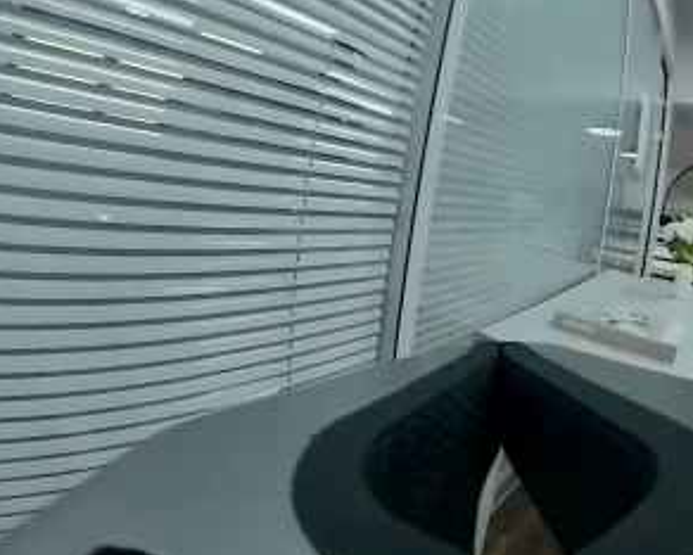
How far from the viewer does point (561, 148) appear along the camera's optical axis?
746 mm

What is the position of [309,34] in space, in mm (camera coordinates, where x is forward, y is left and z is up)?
(342, 58, 249)

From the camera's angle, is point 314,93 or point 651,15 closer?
point 314,93

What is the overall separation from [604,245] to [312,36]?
1345mm

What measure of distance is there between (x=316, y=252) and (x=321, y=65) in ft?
0.700

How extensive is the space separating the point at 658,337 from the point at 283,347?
62.9 centimetres

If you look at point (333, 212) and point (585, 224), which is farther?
point (585, 224)

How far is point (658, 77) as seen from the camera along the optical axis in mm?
1461

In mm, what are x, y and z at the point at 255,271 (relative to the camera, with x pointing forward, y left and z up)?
(409, 96, 5)

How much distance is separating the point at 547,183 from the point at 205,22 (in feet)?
2.486

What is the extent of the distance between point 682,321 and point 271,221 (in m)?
0.954

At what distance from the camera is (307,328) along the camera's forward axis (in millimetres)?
472

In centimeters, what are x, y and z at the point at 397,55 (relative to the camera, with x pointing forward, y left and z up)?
(41.0, -4.8, 28.2)

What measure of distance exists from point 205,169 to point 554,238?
32.61 inches

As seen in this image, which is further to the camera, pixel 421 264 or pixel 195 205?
pixel 421 264

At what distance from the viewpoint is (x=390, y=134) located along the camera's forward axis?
0.449 meters

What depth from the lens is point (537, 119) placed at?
64.1 cm

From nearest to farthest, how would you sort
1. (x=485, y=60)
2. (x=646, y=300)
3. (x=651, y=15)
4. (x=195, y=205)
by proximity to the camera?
1. (x=195, y=205)
2. (x=485, y=60)
3. (x=646, y=300)
4. (x=651, y=15)

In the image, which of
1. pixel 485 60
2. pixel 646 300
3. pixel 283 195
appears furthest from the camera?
pixel 646 300

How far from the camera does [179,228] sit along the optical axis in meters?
0.350

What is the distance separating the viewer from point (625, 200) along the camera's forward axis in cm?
128.1

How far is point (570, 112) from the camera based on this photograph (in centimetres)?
73.0

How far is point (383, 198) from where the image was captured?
0.478 metres
